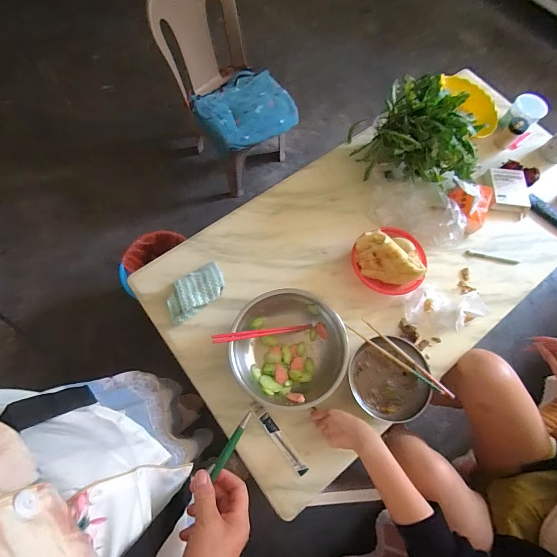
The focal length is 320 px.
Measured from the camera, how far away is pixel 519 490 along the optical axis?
716 mm

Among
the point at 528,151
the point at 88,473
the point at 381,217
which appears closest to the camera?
the point at 88,473

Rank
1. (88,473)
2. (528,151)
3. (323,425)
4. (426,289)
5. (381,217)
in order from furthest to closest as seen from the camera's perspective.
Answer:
1. (528,151)
2. (381,217)
3. (426,289)
4. (323,425)
5. (88,473)

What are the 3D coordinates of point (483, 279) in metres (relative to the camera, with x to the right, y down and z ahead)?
(0.531, 0.002, 0.836)

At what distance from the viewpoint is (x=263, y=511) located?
1159 mm

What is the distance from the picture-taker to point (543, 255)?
2.840ft

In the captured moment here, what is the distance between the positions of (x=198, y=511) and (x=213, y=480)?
0.140 ft

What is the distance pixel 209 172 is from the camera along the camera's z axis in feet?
4.983

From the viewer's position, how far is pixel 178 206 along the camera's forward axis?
1.476 m

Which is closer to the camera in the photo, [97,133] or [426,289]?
[426,289]

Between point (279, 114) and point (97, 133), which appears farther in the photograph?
point (97, 133)

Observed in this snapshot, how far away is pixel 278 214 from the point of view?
85.9 cm

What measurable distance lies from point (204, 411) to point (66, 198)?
42.83 inches

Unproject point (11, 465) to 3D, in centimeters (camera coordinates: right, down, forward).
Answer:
(-18.1, 12.7, 21.9)

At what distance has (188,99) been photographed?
120.5cm

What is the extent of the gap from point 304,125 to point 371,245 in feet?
3.833

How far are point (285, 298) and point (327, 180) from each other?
0.381 m

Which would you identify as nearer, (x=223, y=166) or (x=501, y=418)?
(x=501, y=418)

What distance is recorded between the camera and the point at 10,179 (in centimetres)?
139.4

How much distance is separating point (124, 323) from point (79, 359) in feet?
0.641

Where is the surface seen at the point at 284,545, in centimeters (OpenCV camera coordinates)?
(1.9, 89.1, 107.6)

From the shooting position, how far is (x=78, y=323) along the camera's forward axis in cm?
126.5

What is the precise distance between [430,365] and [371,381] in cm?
16.1
